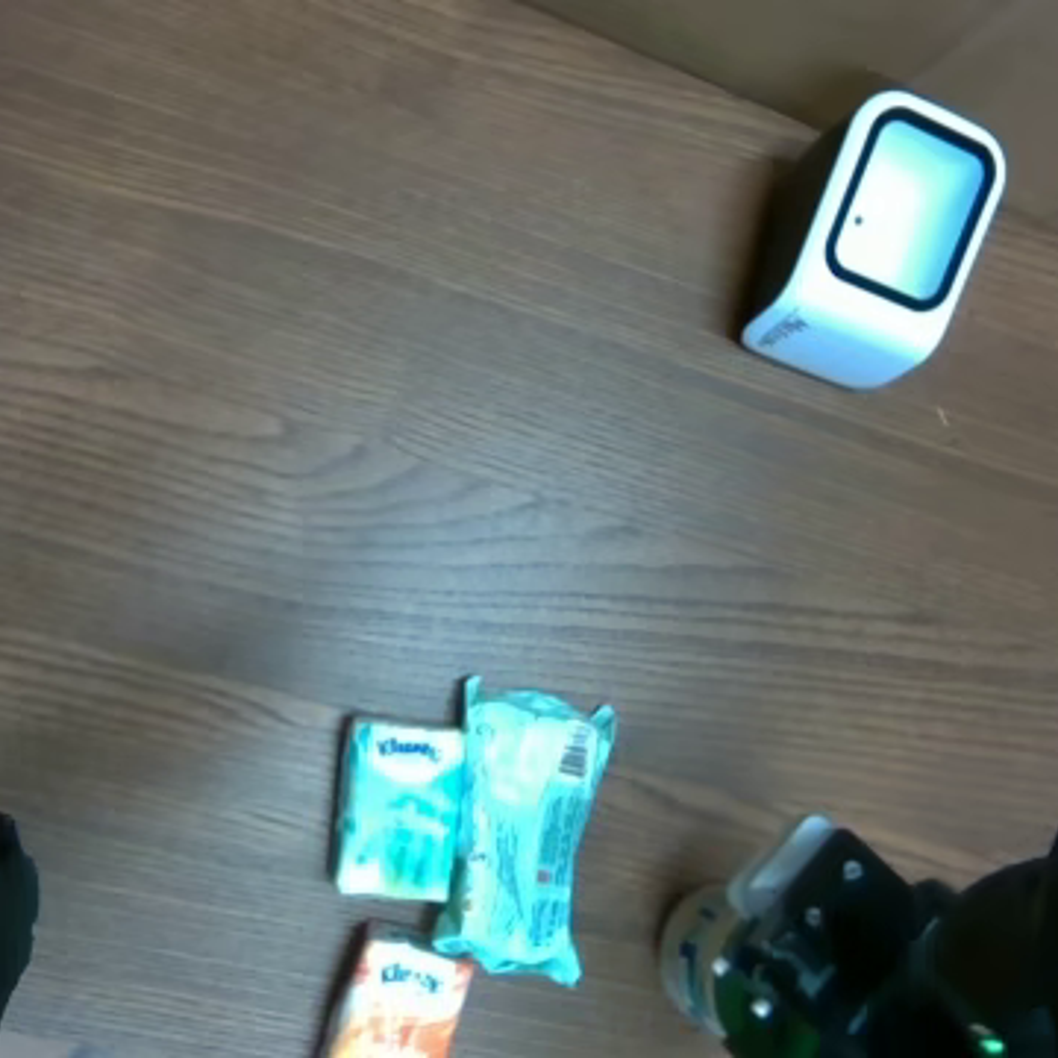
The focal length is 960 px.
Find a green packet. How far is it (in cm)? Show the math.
Position in the image: (539, 745)
Endpoints: (502, 972), (541, 695)
Apparent size = sqrt((541 - 502)^2 + (972 - 695)^2) = 280 px
Actual size: about 12.4 cm
Depth = focal length * actual size / apparent size = 960 * 12.4 / 280 = 42.5 cm
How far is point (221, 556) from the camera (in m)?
0.436
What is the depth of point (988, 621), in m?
0.542
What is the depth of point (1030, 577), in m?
0.552
